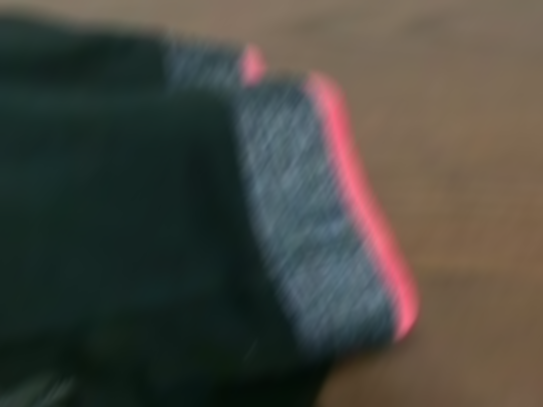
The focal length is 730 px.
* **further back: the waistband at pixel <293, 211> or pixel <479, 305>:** Pixel <479, 305>.
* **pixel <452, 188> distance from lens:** 14.5 inches.
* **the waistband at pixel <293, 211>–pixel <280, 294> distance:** 1.2 inches.
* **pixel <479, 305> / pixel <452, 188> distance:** 3.1 inches.
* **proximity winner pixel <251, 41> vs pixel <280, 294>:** Pixel <280, 294>.
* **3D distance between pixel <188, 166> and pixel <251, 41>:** 10.8 inches.
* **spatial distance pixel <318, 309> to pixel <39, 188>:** 3.7 inches.
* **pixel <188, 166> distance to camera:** 10.1 inches.
